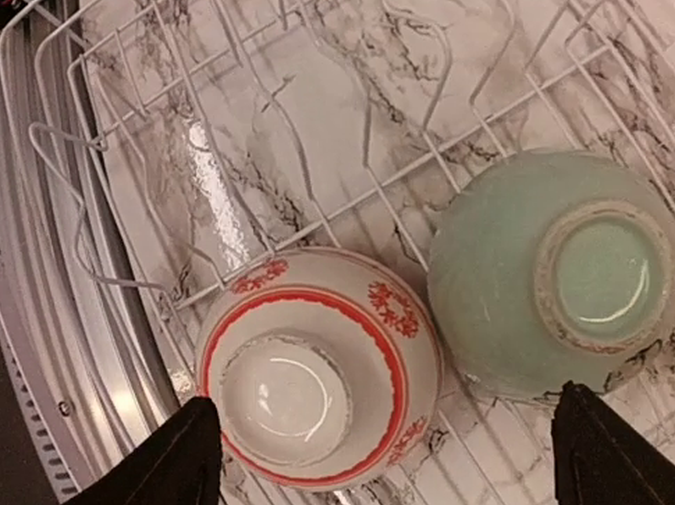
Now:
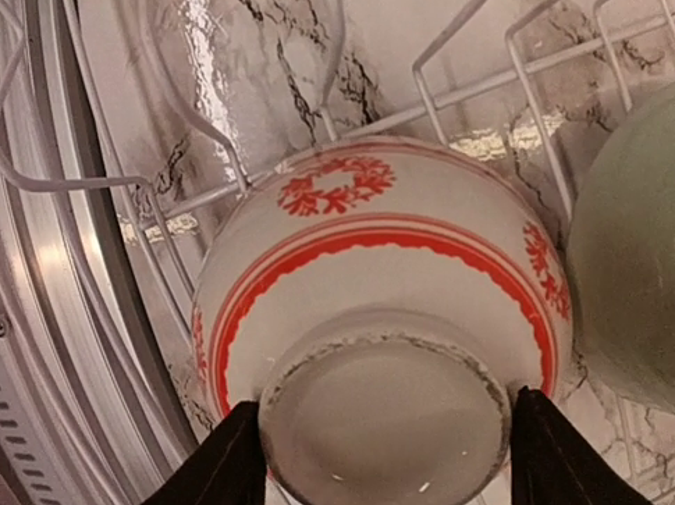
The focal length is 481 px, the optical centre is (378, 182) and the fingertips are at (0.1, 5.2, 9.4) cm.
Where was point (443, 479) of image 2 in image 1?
[321, 426]
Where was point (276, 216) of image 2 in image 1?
[230, 296]
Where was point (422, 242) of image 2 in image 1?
[298, 296]
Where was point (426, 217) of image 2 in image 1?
[301, 284]
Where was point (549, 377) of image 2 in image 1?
[396, 370]
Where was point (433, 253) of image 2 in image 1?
[304, 301]
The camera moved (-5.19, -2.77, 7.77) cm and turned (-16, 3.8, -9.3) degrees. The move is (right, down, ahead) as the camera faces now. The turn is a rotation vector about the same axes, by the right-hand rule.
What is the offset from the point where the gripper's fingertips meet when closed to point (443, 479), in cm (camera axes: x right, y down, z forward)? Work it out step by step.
In image 1: (321, 426)
Lens distortion: large, but it mostly cancels out here
With the camera's turn undone = (321, 426) rotated by (16, -3.8, 9.3) degrees = (269, 263)
Disparity in y = 263 - 479 = -216 px
Pixels from centre = 263 - 182 = 81 px
Depth = (focal length * move down - pixels from centre * move ahead) / disparity = (481 * (-2.77) - 81 * 7.77) / (-216) = (-1332.37 - 629.37) / (-216) = -1961.74 / (-216) = 9.1 cm
Right of the camera ≈ 1.4 cm
Down from the camera ≈ 6.5 cm
From the fingertips = (right, down, depth) - fingertips = (1.4, 6.5, 9.1) - (0.1, 5.2, 9.4) = (1.3, 1.3, -0.3) cm
Between the fingers? maybe
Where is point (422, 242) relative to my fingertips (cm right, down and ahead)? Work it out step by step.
In image 1: (298, 296)
Lens distortion: small
With the camera's turn undone = (298, 296) rotated by (16, -3.8, 9.3) degrees = (260, 144)
Disparity in x = 260 - 422 = -162 px
Pixels from centre = 260 - 378 = -118 px
Depth = (focal length * move right - pixels from centre * move ahead) / disparity = (481 * (-5.19) - (-118) * 7.77) / (-162) = (-2496.39 - (-916.86)) / (-162) = -1579.53 / (-162) = 9.8 cm
Right of the camera = (x - centre x) * depth / focal length = (422 - 378) * 9.8 / 481 = 0.9 cm
Down from the camera = (y - centre y) * depth / focal length = (242 - 182) * 9.8 / 481 = 1.2 cm
From the fingertips = (right, down, depth) - fingertips = (0.9, 1.2, 9.8) - (0.1, 5.2, 9.4) = (0.8, -4.0, 0.4) cm
Between the fingers? no
